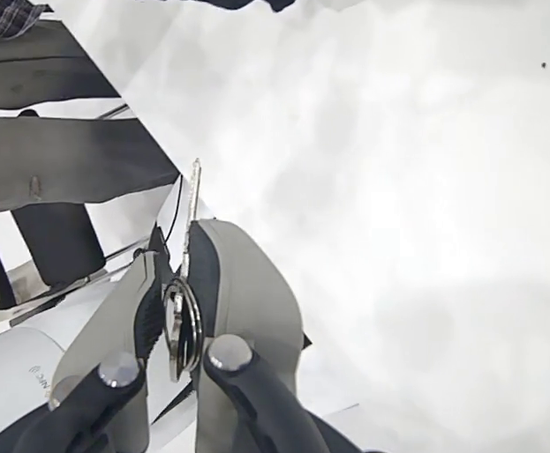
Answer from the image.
Tell me the depth offset from point (134, 284) to point (66, 208).
(a) 1327 millimetres (b) 915 millimetres
(b)
Distance of point (117, 209) from the lens?
(a) 3455 millimetres (b) 7475 millimetres (c) 1596 millimetres (d) 738 millimetres
(c)
For this photo, is point (214, 102) or point (519, 4) closer to the camera?
(a) point (214, 102) (b) point (519, 4)
(b)
